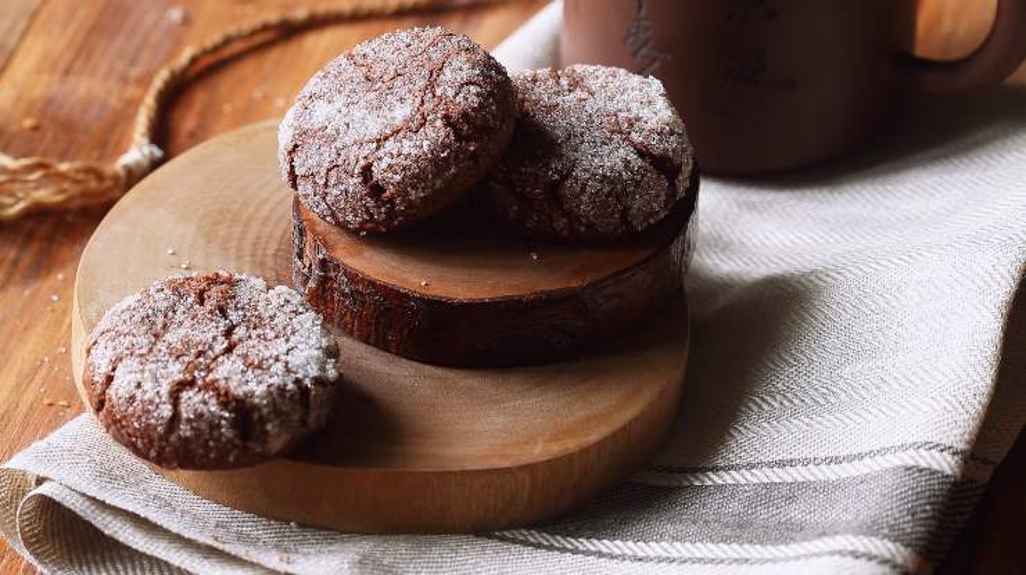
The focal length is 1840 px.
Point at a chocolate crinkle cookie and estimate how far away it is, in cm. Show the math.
Pixel: (212, 372)
Opposite edges: (85, 374), (334, 369)
Size in pixels = √((334 - 85)² + (374 - 369)²) = 249 px
Physical size ≈ 5.7 cm
Distance = focal length · physical size / size in pixels = 1840 · 5.7 / 249 = 42.1 cm
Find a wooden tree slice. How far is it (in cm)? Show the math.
Pixel: (393, 398)
Opposite edges: (93, 236), (609, 485)
Size in pixels = √((609 - 93)² + (485 - 236)²) = 573 px
Physical size ≈ 13.8 cm
Distance = focal length · physical size / size in pixels = 1840 · 13.8 / 573 = 44.3 cm
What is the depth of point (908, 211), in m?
0.539
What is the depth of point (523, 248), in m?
0.457
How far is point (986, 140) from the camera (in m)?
0.559
